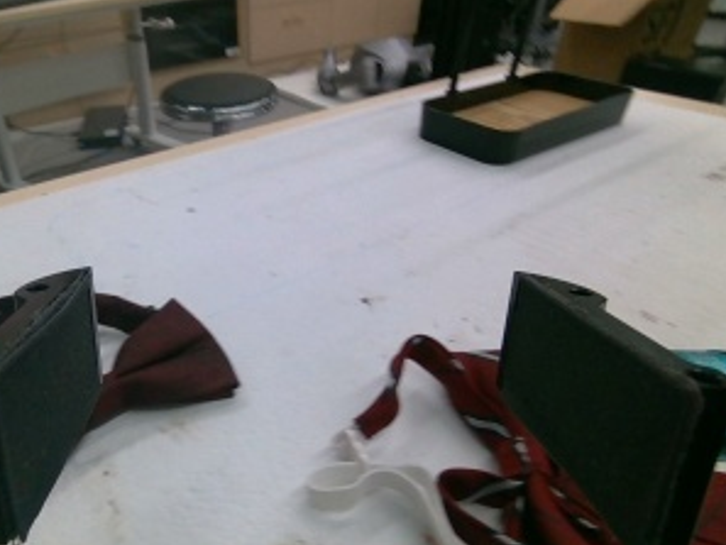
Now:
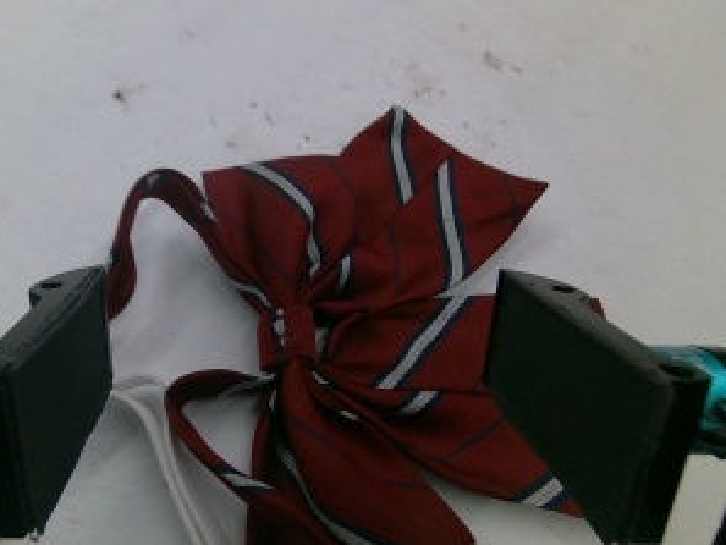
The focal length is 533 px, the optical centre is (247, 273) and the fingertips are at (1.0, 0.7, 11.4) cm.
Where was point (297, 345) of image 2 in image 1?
[536, 463]
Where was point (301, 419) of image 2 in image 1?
[551, 515]
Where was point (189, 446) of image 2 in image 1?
[462, 514]
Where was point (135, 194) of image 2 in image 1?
[408, 346]
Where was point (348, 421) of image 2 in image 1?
[589, 528]
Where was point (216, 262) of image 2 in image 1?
[454, 409]
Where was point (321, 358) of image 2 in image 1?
[555, 480]
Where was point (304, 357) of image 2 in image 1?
[542, 473]
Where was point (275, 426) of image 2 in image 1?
[526, 524]
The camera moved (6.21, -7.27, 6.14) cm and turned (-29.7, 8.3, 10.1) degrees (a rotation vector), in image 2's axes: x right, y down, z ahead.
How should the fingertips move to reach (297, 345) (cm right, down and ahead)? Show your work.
Match in image 1: (536, 463)
Lens distortion: small
Corrected for the turn = (536, 463) rotated by (29.7, -8.3, -10.1) degrees = (440, 134)
Shift in y = 134 - 345 = -211 px
Pixels from centre = 134 - 273 = -139 px
Depth = (focal length * move down - pixels from centre * move ahead) / shift = (533 * (-7.27) - (-139) * 6.14) / (-211) = (-3874.91 - (-853.46)) / (-211) = -3021.45 / (-211) = 14.3 cm
Right of the camera = (x - centre x) * depth / focal length = (297 - 247) * 14.3 / 533 = 1.3 cm
Down from the camera = (y - centre y) * depth / focal length = (345 - 273) * 14.3 / 533 = 1.9 cm
Offset = (right, down, depth) - fingertips = (1.3, 1.9, 14.3) - (1.0, 0.7, 11.4) = (0.3, 1.2, 2.9) cm
Is that point where the fingertips would close? no
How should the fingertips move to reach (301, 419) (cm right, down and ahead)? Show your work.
Match in image 1: (551, 515)
Lens distortion: small
Corrected for the turn = (551, 515) rotated by (29.7, -8.3, -10.1) degrees = (450, 176)
Shift in y = 176 - 419 = -243 px
Pixels from centre = 176 - 273 = -97 px
Depth = (focal length * move down - pixels from centre * move ahead) / shift = (533 * (-7.27) - (-97) * 6.14) / (-243) = (-3874.91 - (-595.58)) / (-243) = -3279.33 / (-243) = 13.5 cm
Right of the camera = (x - centre x) * depth / focal length = (301 - 247) * 13.5 / 533 = 1.4 cm
Down from the camera = (y - centre y) * depth / focal length = (419 - 273) * 13.5 / 533 = 3.7 cm
Offset = (right, down, depth) - fingertips = (1.4, 3.7, 13.5) - (1.0, 0.7, 11.4) = (0.4, 3.0, 2.1) cm
Is that point where the fingertips would close? no
